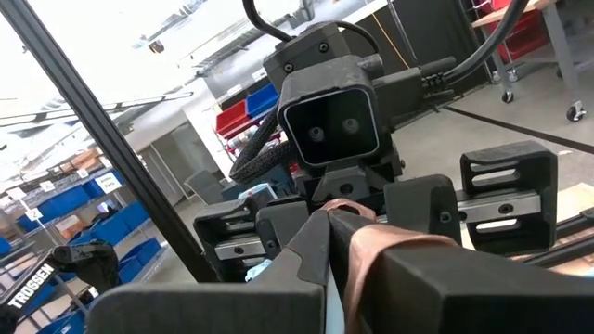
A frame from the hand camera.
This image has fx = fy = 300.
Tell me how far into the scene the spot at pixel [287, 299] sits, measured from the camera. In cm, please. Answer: 3.6 cm
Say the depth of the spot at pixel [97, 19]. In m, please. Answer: 3.189 m
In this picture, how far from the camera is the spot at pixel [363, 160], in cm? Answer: 16.4 cm
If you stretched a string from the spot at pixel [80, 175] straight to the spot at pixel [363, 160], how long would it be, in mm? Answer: 3947 mm
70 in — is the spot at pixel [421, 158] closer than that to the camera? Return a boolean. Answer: False
